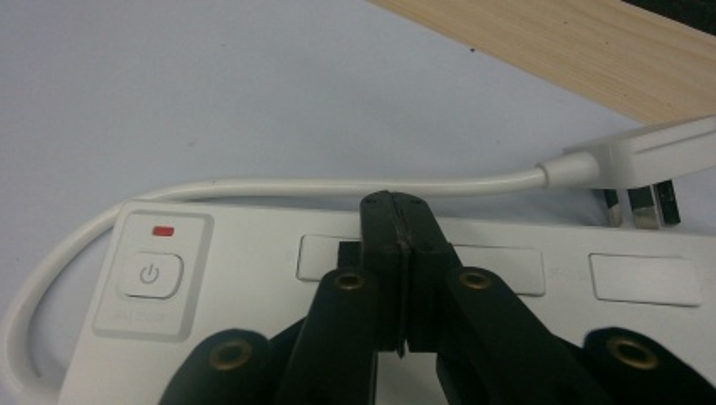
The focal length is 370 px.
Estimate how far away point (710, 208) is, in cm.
14.1
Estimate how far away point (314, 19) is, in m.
0.185
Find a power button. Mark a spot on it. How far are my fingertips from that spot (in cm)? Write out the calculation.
Where the fingertips would meet: at (386, 223), depth ≈ 11.2 cm
Power button: at (152, 269), depth ≈ 11.1 cm
Ahead = object depth − fingertip depth = 11.1 − 11.2 = -0.1 cm
Right of the fingertips ≈ -7.1 cm
Down from the fingertips ≈ 1.4 cm
Total distance = √(ahead² + right² + down²) = √((-0.1)² + (-7.1)² + 1.4²) = 7.2 cm
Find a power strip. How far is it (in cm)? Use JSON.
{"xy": [215, 267], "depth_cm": 11.3}
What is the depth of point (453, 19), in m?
0.211
